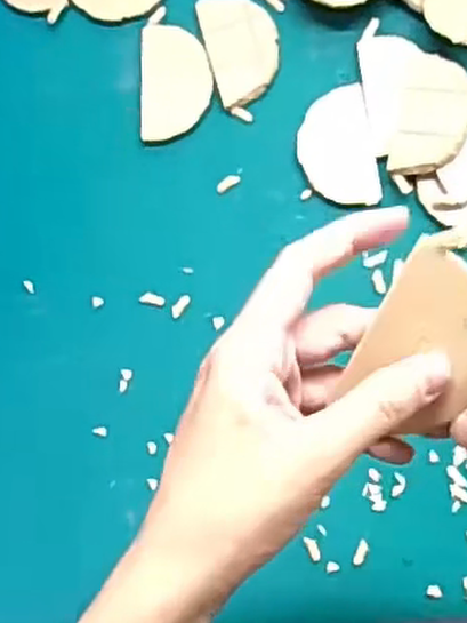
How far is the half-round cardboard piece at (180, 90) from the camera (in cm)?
51.5
